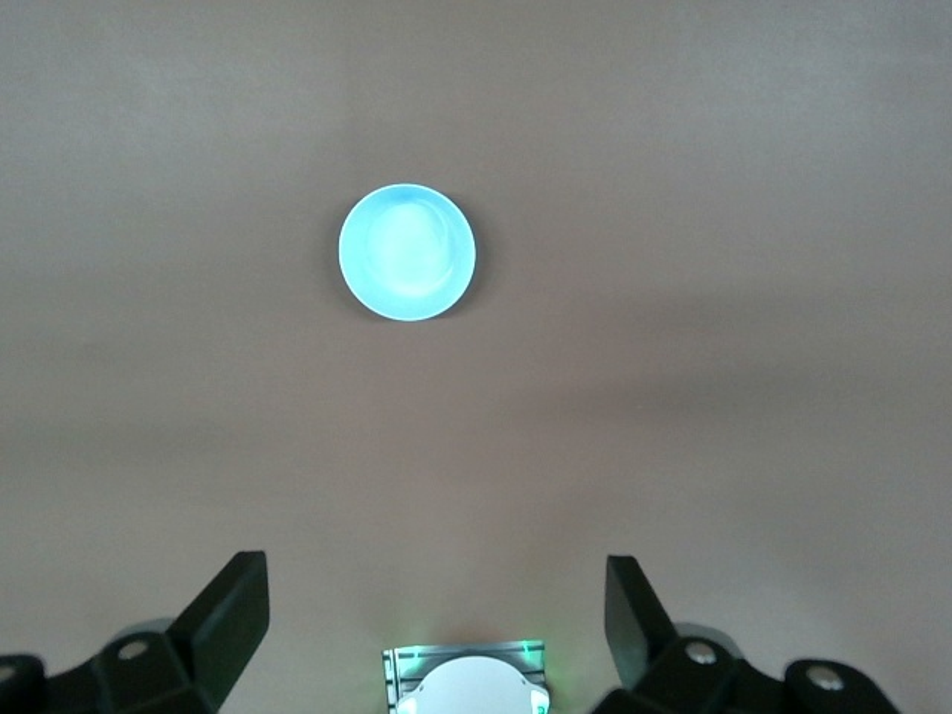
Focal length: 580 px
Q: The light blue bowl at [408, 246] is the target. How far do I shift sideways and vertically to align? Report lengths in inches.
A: 2.1 in left, then 4.8 in up
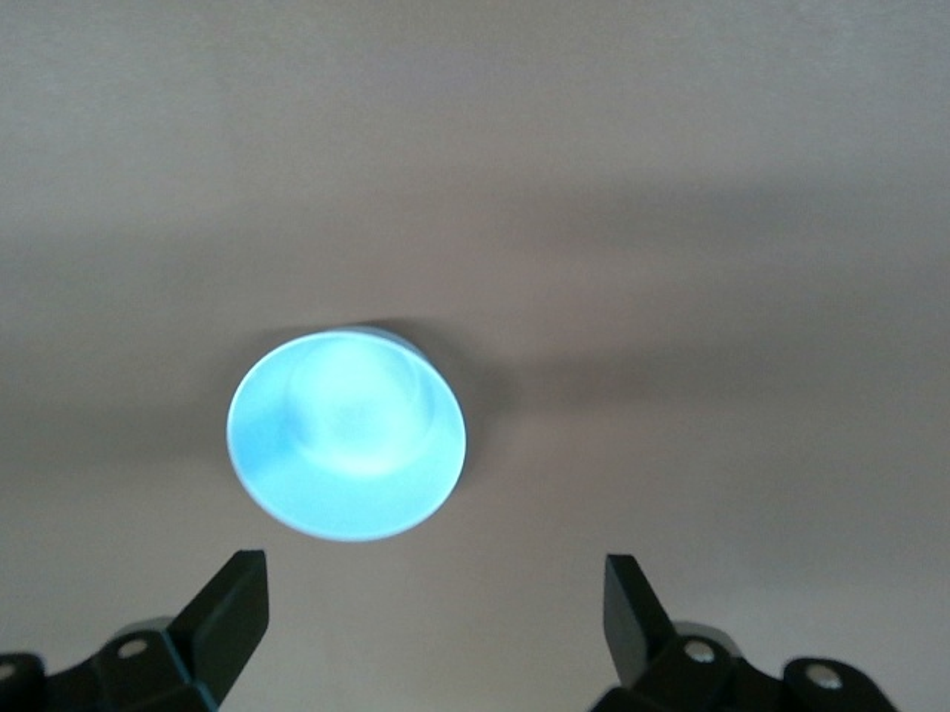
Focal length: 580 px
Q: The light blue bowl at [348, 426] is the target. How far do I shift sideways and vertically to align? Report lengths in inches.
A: 2.5 in left, then 0.0 in up
